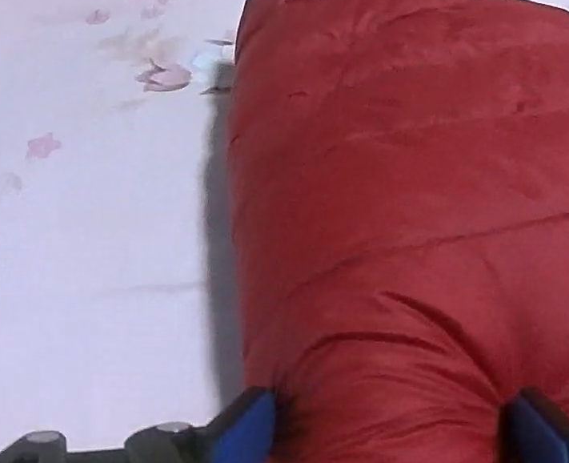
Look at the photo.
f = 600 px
- Distance, point (x=485, y=432) to the floral bed quilt near (x=10, y=167) in inches? Just the number.
= 10.9
- Distance, point (x=205, y=383) to the puffy red quilted jacket near (x=475, y=167) in inches? Just the number.
= 4.6
- Distance, point (x=118, y=243) to point (x=545, y=22) in inches? Just the number.
= 8.6
- Distance, point (x=474, y=146) to point (x=425, y=150) in inches? Just the number.
= 0.7
- If I'm looking through this camera, how far away is the puffy red quilted jacket near (x=475, y=167) in inches? Just the number.
= 7.1
- Where along the depth axis is point (x=485, y=432), counting from the camera in inches? Just the number.
= 4.9
- quick q: the floral bed quilt near (x=10, y=167) farther from cam than point (x=425, y=150)? (Y/N)
= Y
- Which is nearer in depth, point (x=344, y=322) or point (x=474, y=146)?
= point (x=344, y=322)
